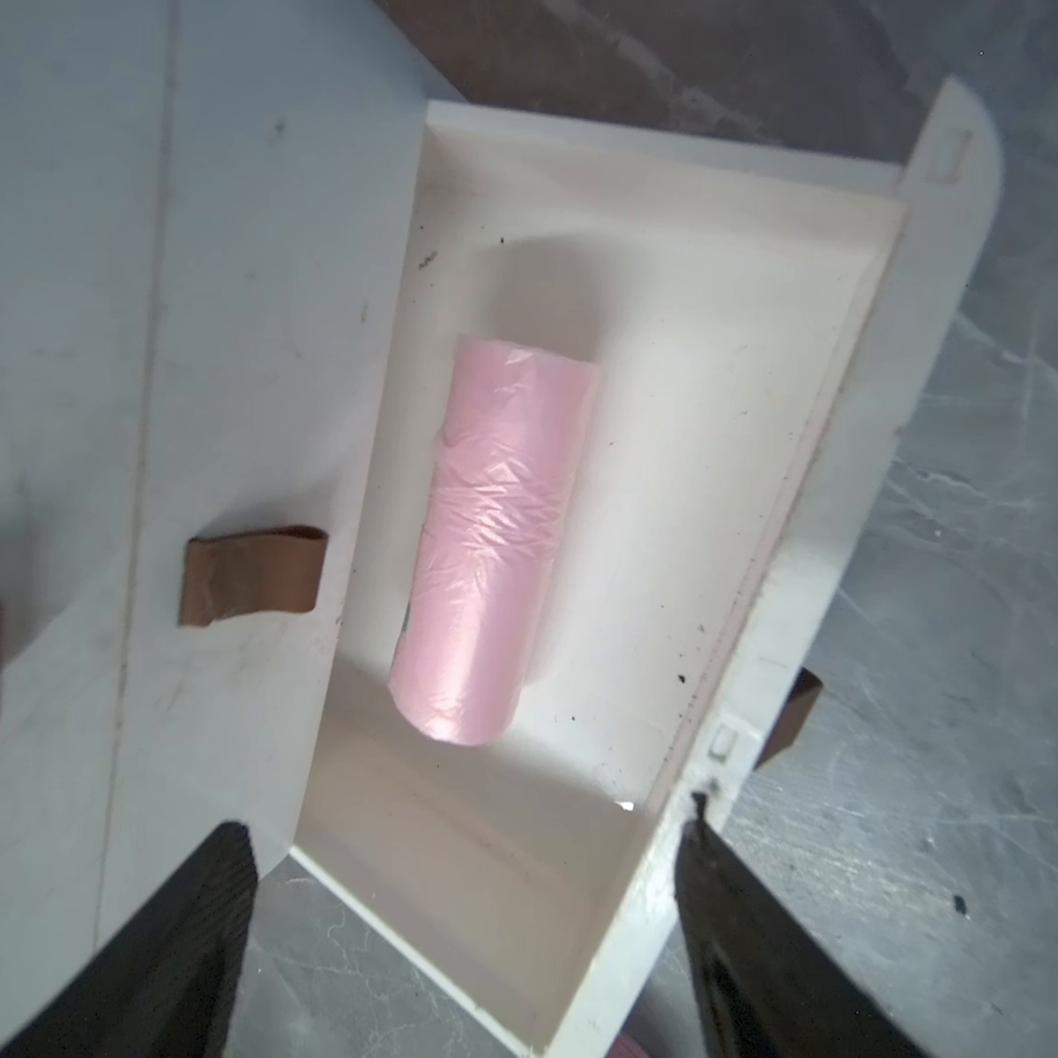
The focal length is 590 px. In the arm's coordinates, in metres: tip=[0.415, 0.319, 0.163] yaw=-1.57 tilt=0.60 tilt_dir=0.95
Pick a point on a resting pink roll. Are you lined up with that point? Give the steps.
Resting pink roll: at (519, 406)
Where the gripper would land if it went straight down: (653, 618)
Offset right in the image ≈ -0.034 m
Offset up in the image ≈ 0.072 m
Image right, in the arm's axes = (cos(yaw), sin(yaw)) = (cos(-1.57), sin(-1.57)) = (0.001, -1.000)
Image up, in the arm's axes = (-sin(yaw), cos(yaw)) = (1.000, 0.001)
Move = offset right × image right + offset up × image up = -0.034 × (0.001, -1.000) + 0.072 × (1.000, 0.001) = (0.072, 0.034) m
Goal = tip + move = (0.415, 0.319) + (0.072, 0.034) = (0.487, 0.353) m
Length of the move = √(0.072² + 0.034²) = 0.080 m
Lined up (within 0.02 m)? 0.080 ≥ 0.02, so no
